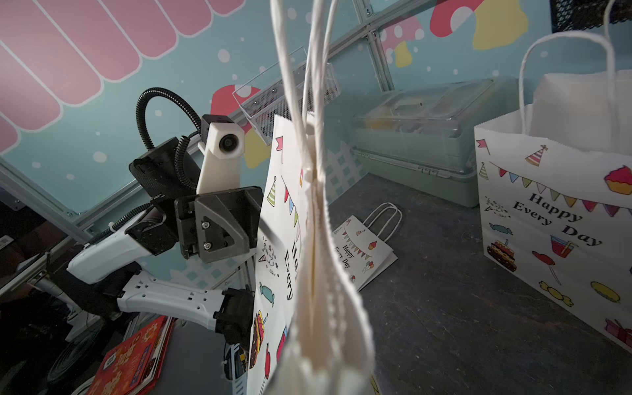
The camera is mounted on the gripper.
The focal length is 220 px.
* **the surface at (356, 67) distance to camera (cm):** 76
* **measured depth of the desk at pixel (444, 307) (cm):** 41
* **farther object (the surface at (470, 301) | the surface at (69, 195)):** surface at (69, 195)
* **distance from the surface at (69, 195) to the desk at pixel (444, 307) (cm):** 92
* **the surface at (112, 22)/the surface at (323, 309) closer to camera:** surface at (323, 309)
